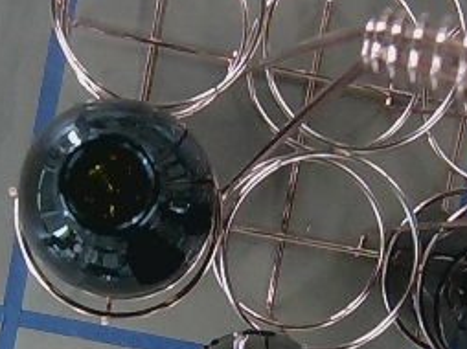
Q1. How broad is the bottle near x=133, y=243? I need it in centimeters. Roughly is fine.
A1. I'd put it at 7 centimeters.

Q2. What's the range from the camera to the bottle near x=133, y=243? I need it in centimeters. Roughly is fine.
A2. It's roughly 29 centimeters from the lens.

